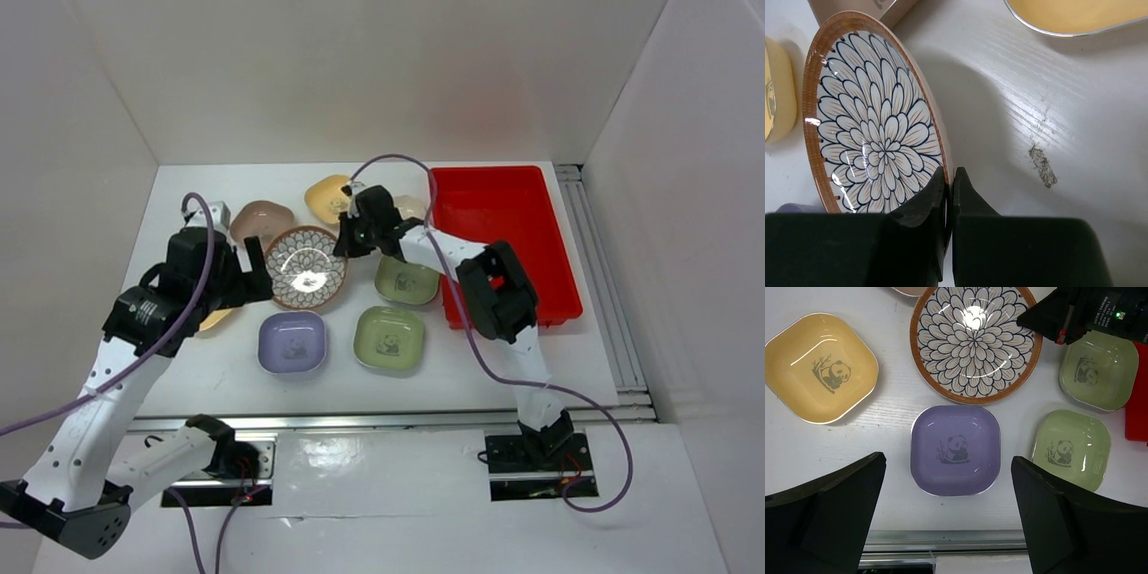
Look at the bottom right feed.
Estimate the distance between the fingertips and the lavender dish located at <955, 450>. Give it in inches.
9.9
